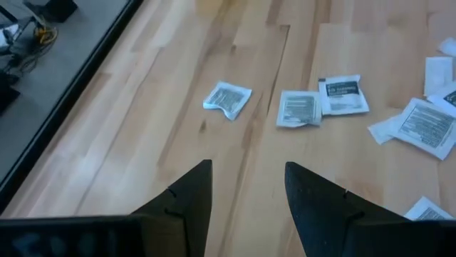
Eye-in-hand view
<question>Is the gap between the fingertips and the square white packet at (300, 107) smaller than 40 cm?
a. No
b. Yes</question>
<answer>b</answer>
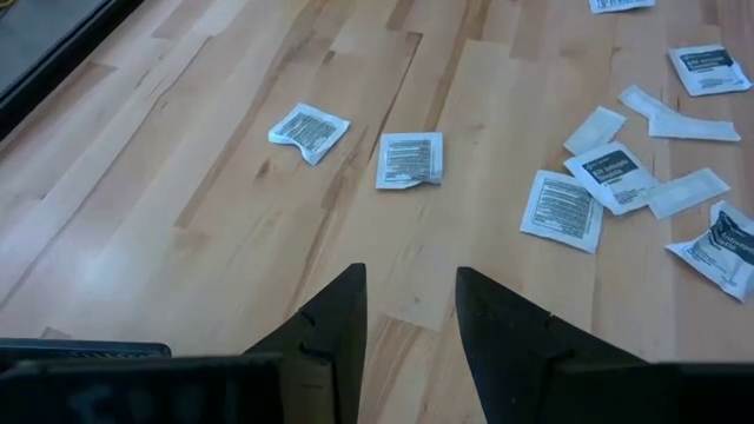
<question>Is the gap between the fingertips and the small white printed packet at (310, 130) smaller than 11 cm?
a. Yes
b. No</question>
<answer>b</answer>
